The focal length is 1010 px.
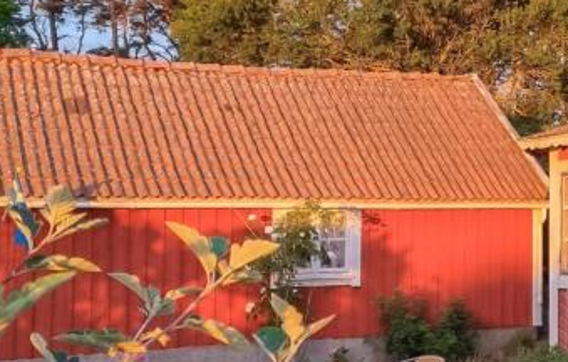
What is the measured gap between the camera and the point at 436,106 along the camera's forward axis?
15.9 m

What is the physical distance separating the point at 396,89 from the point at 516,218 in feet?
9.85

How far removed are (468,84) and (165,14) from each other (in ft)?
71.1

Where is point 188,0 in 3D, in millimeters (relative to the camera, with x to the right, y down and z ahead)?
(-2682, -5079, 28737)

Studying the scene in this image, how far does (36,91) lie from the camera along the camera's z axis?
13848 millimetres

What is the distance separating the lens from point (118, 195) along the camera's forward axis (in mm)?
12239

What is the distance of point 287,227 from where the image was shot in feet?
41.7

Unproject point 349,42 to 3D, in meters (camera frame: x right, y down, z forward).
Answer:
(1.53, -3.24, 23.64)

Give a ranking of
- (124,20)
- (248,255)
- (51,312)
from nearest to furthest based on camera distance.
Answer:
(248,255)
(51,312)
(124,20)

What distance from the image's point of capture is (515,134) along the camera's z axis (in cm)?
1528

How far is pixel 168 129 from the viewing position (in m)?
13.8

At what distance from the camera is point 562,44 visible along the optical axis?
23.4 metres

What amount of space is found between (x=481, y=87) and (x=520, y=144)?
2.62 meters

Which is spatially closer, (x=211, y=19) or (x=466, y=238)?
(x=466, y=238)

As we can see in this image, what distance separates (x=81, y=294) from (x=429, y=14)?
43.9 feet

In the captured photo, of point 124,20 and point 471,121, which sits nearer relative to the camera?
point 471,121

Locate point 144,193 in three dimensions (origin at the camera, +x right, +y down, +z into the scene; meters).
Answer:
(-1.66, 0.15, 12.38)

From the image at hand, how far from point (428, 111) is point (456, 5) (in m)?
8.33

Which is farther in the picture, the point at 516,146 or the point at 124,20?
the point at 124,20

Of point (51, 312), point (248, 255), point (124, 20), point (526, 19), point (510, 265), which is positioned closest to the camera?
point (248, 255)

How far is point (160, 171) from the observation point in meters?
12.9

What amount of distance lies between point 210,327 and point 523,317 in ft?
44.4

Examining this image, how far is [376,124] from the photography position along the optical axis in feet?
49.5
